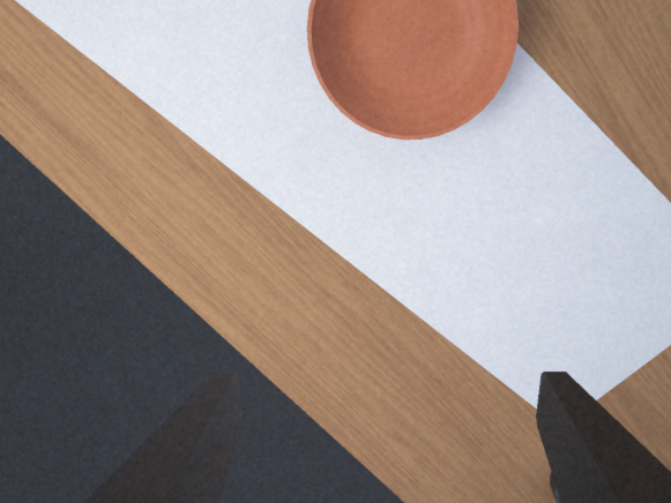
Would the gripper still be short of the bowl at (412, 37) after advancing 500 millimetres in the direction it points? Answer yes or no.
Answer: no
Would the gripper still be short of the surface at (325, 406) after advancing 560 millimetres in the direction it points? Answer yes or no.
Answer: no
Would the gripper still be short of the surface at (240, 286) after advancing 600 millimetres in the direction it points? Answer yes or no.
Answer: no
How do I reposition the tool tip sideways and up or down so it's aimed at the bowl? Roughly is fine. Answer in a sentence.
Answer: Adjust 20 millimetres to the right and 72 millimetres up.
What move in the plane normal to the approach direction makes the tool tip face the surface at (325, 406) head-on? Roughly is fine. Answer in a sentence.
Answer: Translate 57 millimetres to the left and 267 millimetres down.
